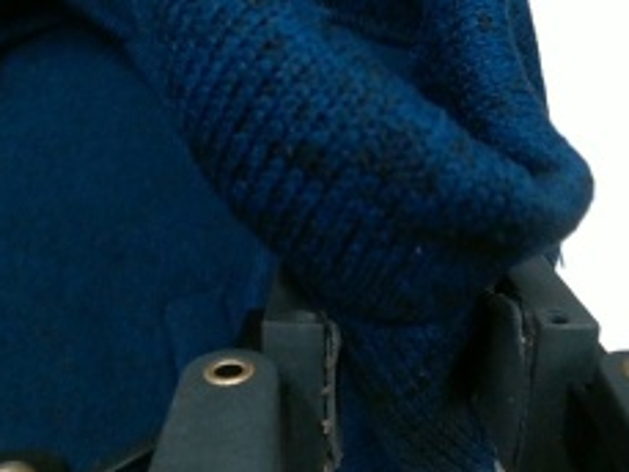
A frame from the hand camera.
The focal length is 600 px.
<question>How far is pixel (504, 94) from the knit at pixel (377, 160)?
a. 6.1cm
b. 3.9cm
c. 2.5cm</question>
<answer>c.</answer>
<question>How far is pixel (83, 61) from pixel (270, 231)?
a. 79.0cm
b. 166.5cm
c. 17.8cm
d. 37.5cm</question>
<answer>c.</answer>
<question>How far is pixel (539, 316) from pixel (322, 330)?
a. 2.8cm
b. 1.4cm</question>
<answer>a.</answer>
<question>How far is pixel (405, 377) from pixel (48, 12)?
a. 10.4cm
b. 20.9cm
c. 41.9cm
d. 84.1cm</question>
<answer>b.</answer>
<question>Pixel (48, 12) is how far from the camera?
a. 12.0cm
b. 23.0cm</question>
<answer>b.</answer>
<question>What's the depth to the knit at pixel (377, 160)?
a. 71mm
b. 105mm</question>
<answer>a.</answer>
